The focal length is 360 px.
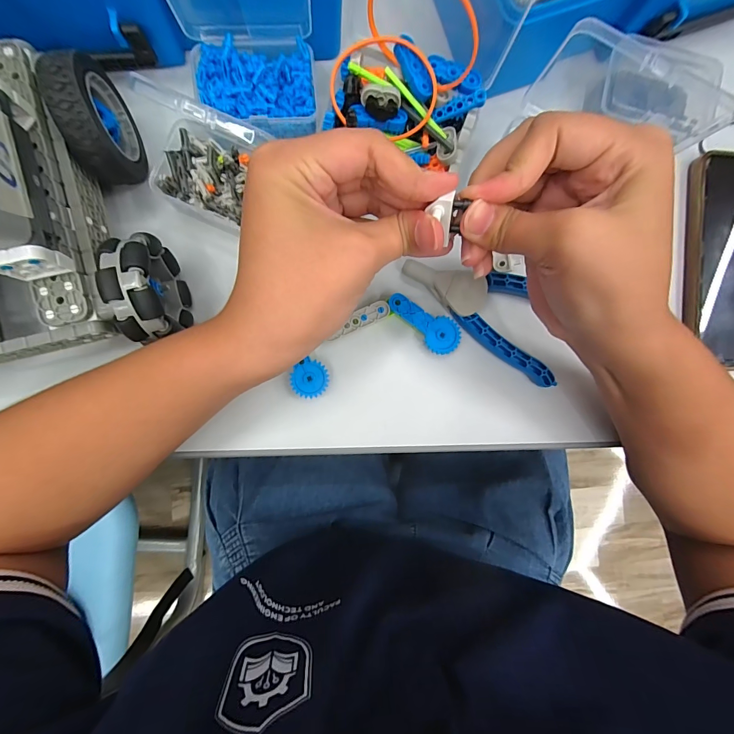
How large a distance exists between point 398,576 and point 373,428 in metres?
0.131

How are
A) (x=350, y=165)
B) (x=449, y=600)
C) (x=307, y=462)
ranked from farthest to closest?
(x=307, y=462)
(x=449, y=600)
(x=350, y=165)

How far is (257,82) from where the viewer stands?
8.83 inches

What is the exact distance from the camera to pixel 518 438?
0.861ft

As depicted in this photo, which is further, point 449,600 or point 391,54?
point 449,600

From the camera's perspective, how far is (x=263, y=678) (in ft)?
0.605

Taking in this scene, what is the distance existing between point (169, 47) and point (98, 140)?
0.089 meters

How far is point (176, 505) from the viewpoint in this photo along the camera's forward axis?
83.1 cm

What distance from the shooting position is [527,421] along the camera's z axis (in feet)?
0.864

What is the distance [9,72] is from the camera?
0.614 feet

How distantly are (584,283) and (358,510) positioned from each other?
1.082 ft

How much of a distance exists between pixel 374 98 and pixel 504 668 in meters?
0.336

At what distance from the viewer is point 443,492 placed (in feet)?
1.442

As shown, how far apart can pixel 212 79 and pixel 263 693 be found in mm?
339

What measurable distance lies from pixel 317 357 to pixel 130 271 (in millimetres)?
118

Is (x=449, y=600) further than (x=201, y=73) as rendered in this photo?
Yes

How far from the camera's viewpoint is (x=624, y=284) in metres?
0.148

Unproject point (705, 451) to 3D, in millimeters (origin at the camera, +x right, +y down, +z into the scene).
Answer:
(188, 47, 200)

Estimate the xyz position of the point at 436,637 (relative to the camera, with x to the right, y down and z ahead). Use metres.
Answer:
(0.042, 0.165, 0.220)

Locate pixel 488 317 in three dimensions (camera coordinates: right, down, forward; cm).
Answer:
(8.9, -3.6, 26.6)

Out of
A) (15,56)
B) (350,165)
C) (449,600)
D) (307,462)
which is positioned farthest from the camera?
(307,462)

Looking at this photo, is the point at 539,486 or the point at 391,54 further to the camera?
the point at 539,486

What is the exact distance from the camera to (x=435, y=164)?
239mm
